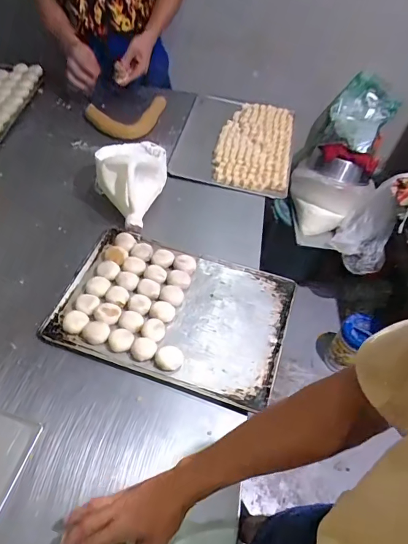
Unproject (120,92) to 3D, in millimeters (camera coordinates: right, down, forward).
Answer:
(-279, -563, 1347)

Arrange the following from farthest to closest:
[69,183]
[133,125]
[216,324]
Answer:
1. [133,125]
2. [69,183]
3. [216,324]

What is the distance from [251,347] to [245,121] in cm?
87.0

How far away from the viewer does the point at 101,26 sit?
140.8cm

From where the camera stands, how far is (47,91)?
1428 millimetres

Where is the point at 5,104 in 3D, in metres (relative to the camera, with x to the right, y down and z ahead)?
(-0.663, -0.540, 1.333)

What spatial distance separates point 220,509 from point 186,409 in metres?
0.182

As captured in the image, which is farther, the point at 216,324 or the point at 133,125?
the point at 133,125

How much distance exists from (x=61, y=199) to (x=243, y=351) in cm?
61.0

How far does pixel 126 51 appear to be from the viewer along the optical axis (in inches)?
56.67

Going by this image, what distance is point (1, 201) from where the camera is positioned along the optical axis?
39.73 inches

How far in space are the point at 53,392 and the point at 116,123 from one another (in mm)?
1015

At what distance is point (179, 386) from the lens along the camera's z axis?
708mm

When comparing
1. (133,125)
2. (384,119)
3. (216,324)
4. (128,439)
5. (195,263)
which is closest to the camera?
(128,439)

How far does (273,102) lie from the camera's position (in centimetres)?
143.5

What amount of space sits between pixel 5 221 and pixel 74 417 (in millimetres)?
593

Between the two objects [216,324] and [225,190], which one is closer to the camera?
[216,324]

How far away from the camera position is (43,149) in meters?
1.058

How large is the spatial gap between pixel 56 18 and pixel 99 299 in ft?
3.559

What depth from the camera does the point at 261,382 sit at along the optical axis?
73.7cm

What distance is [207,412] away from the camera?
691mm

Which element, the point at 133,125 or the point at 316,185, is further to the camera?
the point at 316,185

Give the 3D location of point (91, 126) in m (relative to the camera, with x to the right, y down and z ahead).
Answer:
(-0.389, -0.476, 1.376)
